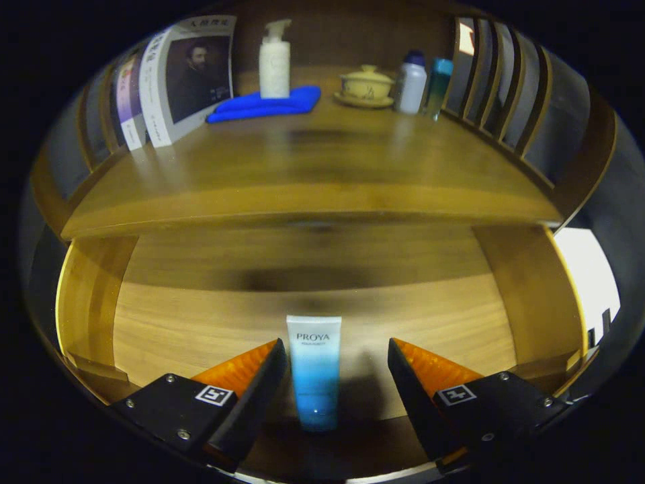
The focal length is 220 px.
Q1. Depth to the saucer at (365, 102), please. [inches] Number only.
A1. 9.3

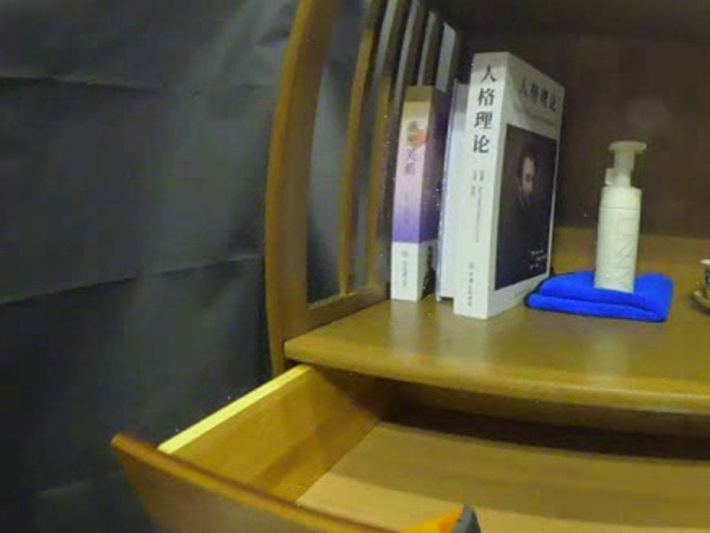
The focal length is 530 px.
Q2. Depth to the white pump bottle at (621, 219), please. [inches] Number only.
A2. 19.4

